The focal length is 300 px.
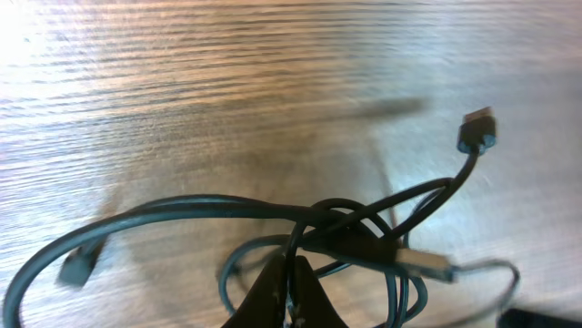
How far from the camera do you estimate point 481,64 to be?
0.158 meters

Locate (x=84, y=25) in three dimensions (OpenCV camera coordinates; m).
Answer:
(-0.075, -0.050, 0.105)

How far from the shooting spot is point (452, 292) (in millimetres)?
245

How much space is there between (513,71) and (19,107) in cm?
23.7

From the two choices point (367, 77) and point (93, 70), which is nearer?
point (93, 70)

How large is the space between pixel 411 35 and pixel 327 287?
6.29 inches

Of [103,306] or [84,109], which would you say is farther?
[103,306]

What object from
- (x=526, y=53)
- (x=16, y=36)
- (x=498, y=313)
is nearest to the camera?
(x=16, y=36)

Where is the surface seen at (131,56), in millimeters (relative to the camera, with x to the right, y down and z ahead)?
(-62, -42, 113)

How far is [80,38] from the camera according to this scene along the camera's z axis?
107 mm

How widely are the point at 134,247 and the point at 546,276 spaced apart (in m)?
0.354

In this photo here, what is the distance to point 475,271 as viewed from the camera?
0.789 feet

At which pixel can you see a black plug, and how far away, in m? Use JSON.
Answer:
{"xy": [476, 133], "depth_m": 0.121}

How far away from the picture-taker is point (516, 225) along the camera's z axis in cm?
22.9

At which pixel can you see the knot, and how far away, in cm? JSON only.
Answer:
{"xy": [338, 229], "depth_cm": 12.7}

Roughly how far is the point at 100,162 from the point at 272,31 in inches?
3.64

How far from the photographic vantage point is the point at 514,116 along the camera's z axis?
18.0 cm

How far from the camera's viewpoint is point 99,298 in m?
0.155

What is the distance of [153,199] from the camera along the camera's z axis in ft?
0.459
